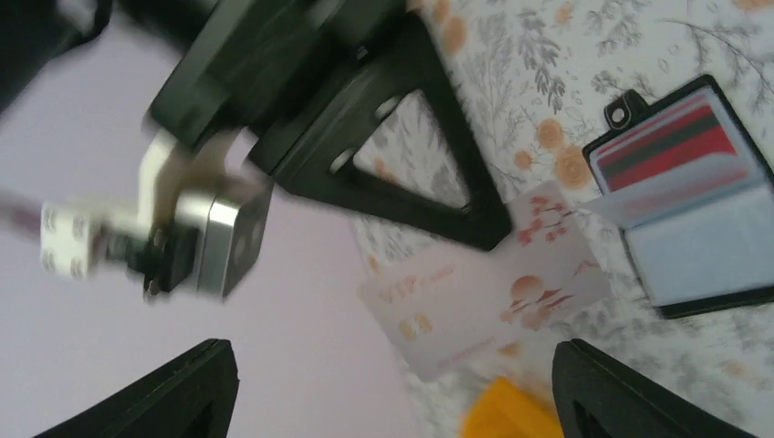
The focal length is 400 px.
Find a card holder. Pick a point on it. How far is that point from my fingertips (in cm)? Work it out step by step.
Where the fingertips would meet: pixel (396, 360), depth ≈ 9.5 cm
Card holder: pixel (681, 171), depth ≈ 27.1 cm
Forward = object depth − fingertip depth = 27.1 − 9.5 = 17.6 cm
Right of the fingertips ≈ 20.1 cm
Down from the fingertips ≈ -6.7 cm
Distance = √(forward² + right² + down²) = √(17.6² + 20.1² + (-6.7)²) = 27.5 cm
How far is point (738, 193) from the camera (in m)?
0.26
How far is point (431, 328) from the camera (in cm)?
15.9
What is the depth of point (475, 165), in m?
0.13
